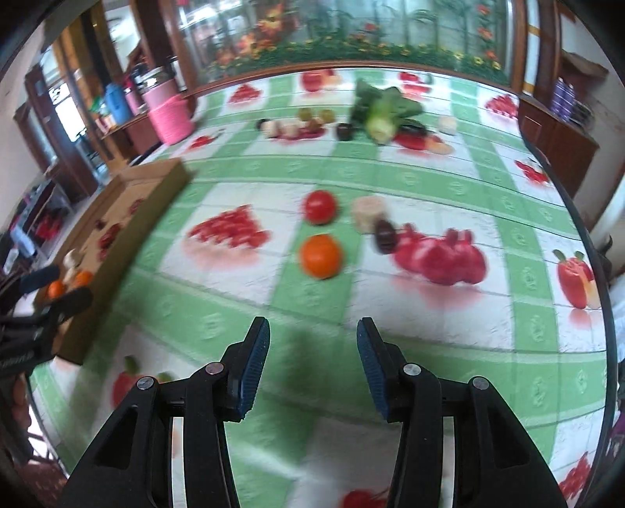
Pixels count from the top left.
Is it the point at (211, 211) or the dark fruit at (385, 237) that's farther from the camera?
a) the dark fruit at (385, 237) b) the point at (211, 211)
b) the point at (211, 211)
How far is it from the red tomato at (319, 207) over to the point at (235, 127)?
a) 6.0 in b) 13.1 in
b) 13.1 in
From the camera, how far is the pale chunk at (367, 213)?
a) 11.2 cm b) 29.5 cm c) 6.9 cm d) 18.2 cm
d) 18.2 cm
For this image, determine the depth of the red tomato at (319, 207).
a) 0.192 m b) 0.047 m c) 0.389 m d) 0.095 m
a) 0.192 m
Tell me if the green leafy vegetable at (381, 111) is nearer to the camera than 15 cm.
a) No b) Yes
a) No
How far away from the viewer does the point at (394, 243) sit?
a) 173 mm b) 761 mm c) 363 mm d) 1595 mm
a) 173 mm
